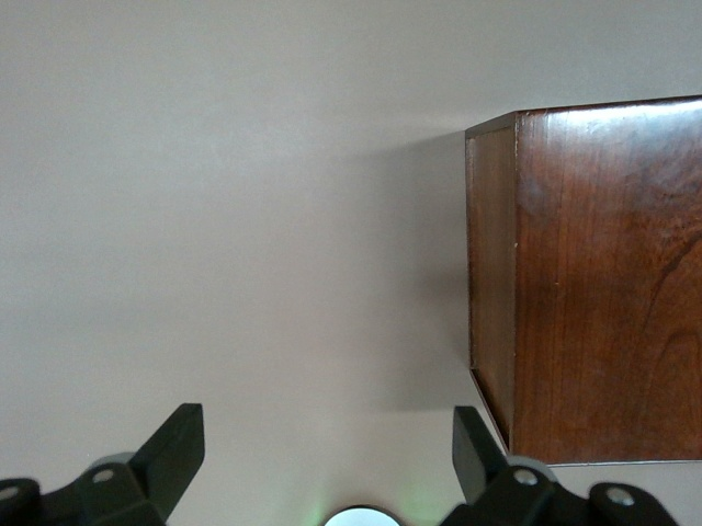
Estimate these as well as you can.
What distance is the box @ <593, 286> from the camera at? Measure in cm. Roughly 38.1 cm.
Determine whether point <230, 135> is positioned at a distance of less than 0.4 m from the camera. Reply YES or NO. NO.
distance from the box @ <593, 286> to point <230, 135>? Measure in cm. Roughly 47.6 cm.
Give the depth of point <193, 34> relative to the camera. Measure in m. Roughly 0.552 m.
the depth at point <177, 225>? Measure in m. Roughly 0.612 m.
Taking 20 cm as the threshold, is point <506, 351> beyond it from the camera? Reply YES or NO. YES.
